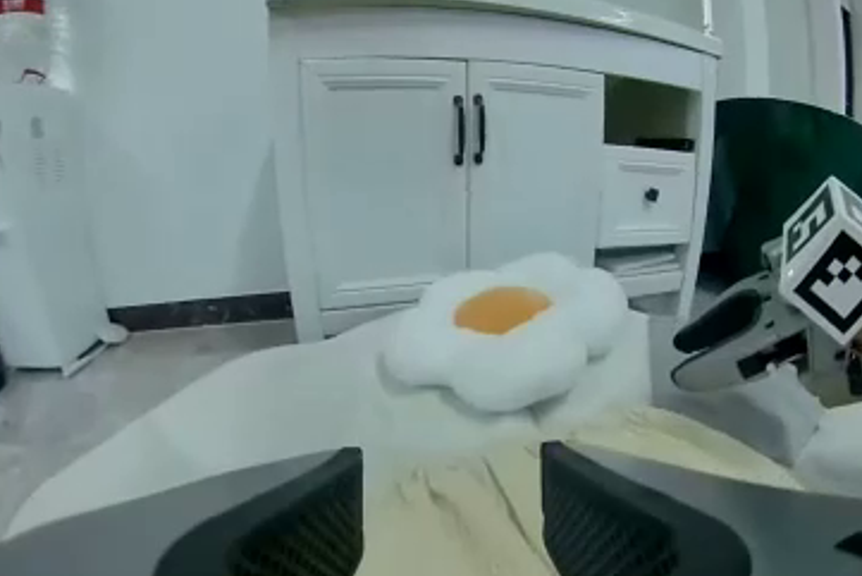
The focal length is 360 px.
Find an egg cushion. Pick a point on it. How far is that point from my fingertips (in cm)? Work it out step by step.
Where the fingertips would meet: at (475, 438), depth: about 11.0 cm
Egg cushion: at (507, 338), depth: about 40.3 cm
Forward = object depth - fingertip depth = 40.3 - 11.0 = 29.3 cm
Right of the fingertips: about 5.7 cm
Down from the fingertips: about 2.1 cm
Total distance = sqrt(forward^2 + right^2 + down^2) = sqrt(29.3^2 + 5.7^2 + 2.1^2) = 29.9 cm
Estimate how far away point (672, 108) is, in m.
0.791
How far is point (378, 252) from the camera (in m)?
0.650
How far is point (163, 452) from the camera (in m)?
0.255
